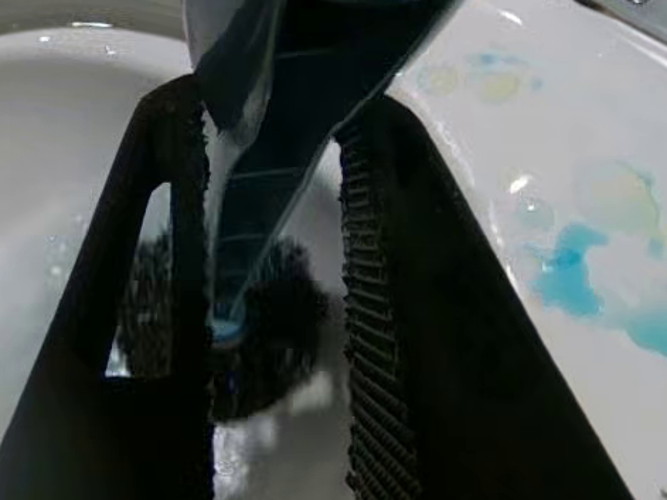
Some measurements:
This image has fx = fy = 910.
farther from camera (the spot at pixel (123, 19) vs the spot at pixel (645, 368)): spot at pixel (123, 19)
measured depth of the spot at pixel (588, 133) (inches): 10.2
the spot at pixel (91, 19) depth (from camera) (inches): 12.2
